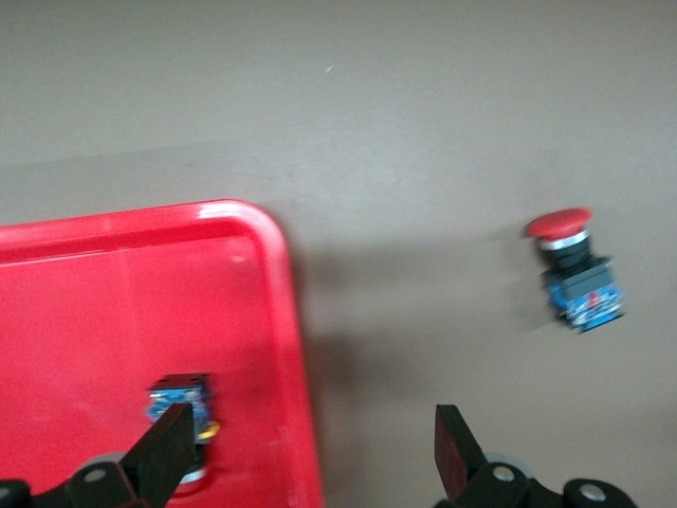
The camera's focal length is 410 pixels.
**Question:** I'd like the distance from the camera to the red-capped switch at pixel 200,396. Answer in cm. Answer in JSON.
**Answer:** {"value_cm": 27.2}

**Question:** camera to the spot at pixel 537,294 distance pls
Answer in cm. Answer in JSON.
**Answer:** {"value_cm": 29.4}

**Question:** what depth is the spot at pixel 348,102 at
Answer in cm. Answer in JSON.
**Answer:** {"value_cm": 27.8}

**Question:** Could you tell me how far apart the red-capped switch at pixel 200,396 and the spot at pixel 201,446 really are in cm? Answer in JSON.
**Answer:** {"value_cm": 3.7}

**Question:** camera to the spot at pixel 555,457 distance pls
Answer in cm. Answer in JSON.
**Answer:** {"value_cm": 30.4}

